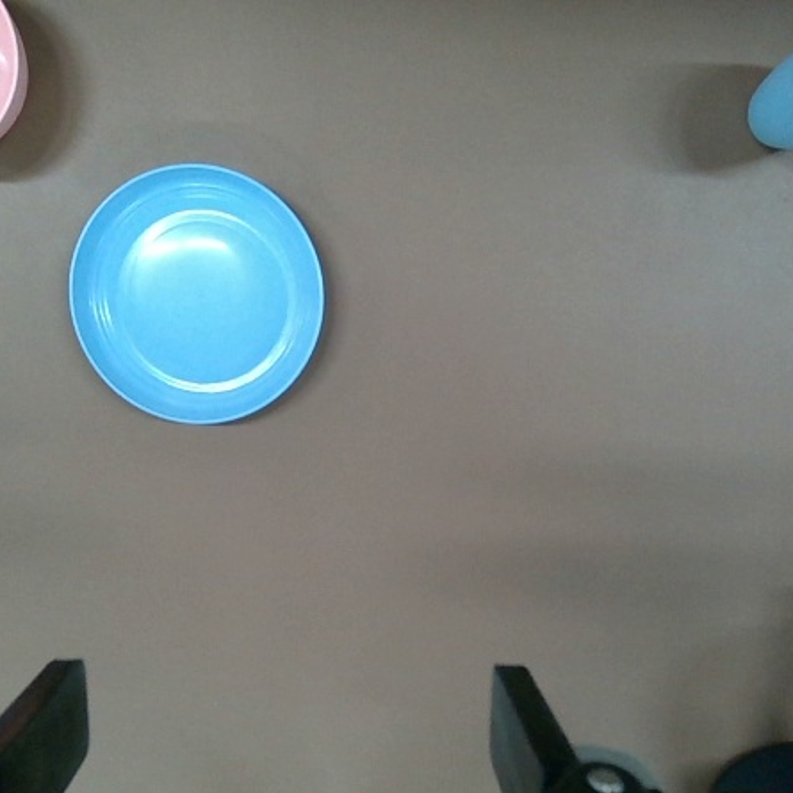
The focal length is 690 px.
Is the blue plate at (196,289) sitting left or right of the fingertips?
Left, I think.
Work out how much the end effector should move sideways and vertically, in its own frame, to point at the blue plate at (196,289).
It's 10 cm to the left and 13 cm up.
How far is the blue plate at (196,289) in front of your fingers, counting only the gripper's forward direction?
Looks like 40 cm.
